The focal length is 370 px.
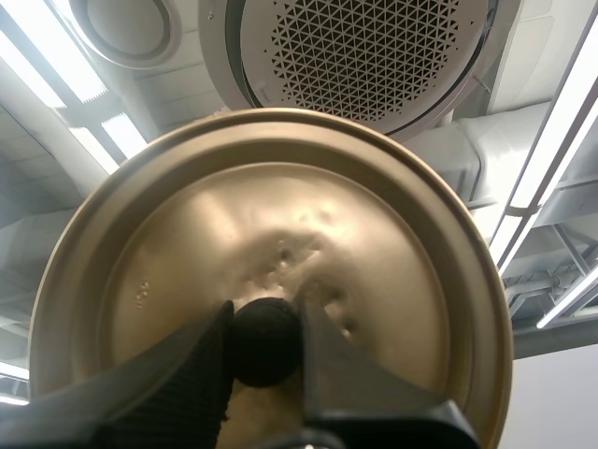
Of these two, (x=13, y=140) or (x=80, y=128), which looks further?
(x=13, y=140)

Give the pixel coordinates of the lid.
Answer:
(280, 206)

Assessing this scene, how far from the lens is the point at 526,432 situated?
0.404 m

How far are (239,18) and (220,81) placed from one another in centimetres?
20.8

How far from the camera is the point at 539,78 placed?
187.9 centimetres

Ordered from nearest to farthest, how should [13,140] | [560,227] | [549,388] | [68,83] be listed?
[549,388] → [68,83] → [13,140] → [560,227]

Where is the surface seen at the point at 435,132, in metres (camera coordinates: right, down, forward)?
(0.749, -0.525, 2.086)

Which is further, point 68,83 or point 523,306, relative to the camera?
point 523,306

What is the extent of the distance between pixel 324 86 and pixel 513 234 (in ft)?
5.622

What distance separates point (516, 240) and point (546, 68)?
103.5 centimetres

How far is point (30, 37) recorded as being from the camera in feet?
3.231

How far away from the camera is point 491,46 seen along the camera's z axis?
47.38 inches

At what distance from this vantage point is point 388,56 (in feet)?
3.716

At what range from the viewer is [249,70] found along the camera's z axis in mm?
1113

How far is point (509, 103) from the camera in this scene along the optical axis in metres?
2.000

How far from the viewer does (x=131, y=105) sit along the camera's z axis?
52.99 inches

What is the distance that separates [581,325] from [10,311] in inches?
232.22

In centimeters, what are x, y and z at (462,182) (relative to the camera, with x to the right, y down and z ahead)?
(90.7, -23.5, 209.0)
